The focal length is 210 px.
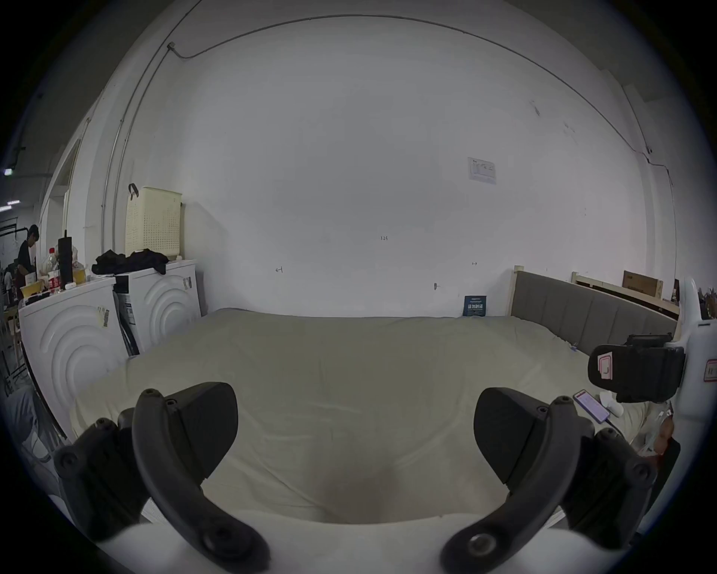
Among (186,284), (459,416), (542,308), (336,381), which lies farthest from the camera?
(186,284)

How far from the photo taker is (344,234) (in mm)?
1215

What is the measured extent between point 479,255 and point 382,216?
680 millimetres

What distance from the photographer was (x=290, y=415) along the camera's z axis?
17.91 inches

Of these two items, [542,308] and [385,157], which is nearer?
[542,308]

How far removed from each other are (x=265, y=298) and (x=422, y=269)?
101.2 centimetres

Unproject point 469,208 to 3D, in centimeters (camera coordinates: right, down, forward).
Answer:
(70.4, -50.6, 117.7)

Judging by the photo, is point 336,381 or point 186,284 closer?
point 336,381

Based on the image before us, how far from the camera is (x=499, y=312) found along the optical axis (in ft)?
4.293

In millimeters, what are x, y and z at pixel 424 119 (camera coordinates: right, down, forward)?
(426, -1105, 1059)

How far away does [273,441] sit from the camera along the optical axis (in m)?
0.366

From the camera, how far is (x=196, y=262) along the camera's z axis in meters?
1.242

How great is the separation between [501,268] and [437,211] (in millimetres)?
607

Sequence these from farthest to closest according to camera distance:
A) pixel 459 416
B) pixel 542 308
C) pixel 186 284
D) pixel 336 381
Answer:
pixel 186 284
pixel 542 308
pixel 336 381
pixel 459 416

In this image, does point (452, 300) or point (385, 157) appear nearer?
point (385, 157)

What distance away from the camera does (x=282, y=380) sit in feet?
1.964

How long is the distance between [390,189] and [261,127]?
98.5cm

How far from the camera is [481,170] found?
3.681ft

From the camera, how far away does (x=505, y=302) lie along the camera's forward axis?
1.292 metres

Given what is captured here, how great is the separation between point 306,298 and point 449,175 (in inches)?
46.78

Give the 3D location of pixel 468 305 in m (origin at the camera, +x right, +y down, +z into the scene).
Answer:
(0.732, 0.115, 1.294)

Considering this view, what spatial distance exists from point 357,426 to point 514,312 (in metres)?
1.282

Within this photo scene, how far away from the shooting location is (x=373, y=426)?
0.439 m
